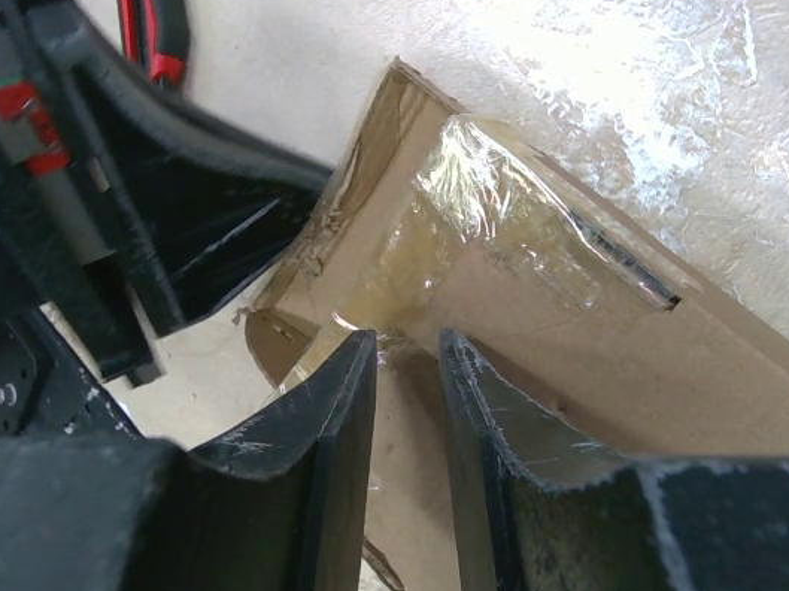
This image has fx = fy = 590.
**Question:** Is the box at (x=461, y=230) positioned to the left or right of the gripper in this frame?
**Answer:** right

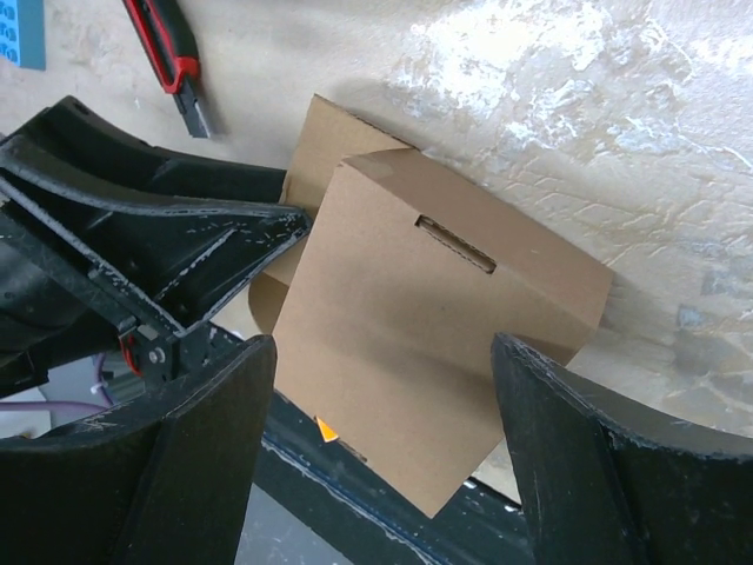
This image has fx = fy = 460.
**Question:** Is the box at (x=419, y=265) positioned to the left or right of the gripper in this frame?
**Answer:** right

